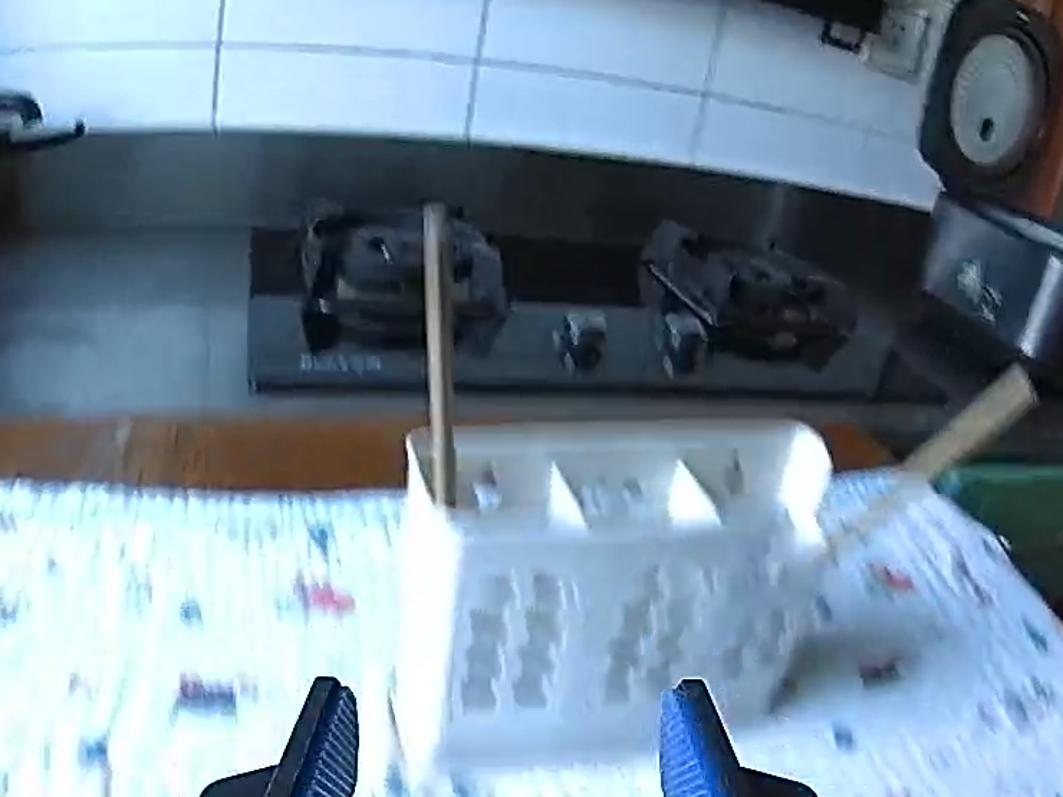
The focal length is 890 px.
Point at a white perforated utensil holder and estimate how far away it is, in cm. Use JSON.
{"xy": [599, 566], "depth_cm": 33.3}
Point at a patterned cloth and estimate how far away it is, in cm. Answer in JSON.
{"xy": [33, 677], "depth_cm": 38.8}
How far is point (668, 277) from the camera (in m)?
1.04
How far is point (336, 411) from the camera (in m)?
0.69
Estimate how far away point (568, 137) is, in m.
1.12
